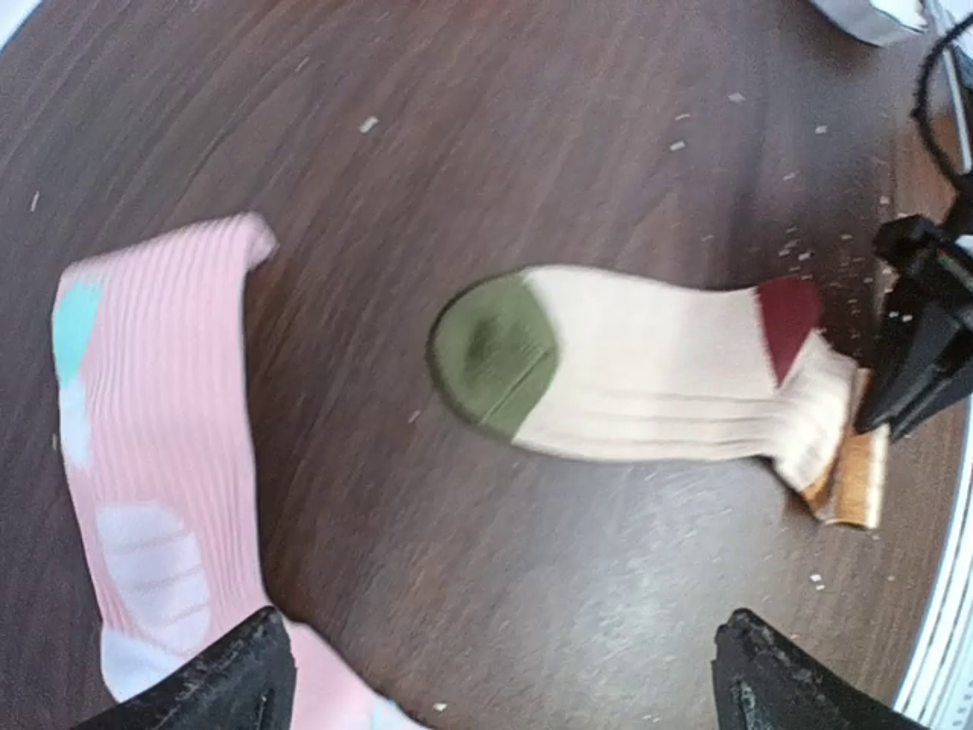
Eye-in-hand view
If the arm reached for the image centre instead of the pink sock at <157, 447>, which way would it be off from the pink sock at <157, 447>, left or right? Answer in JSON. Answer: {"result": "right"}
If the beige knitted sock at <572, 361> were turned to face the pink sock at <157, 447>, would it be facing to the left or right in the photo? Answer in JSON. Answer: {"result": "left"}
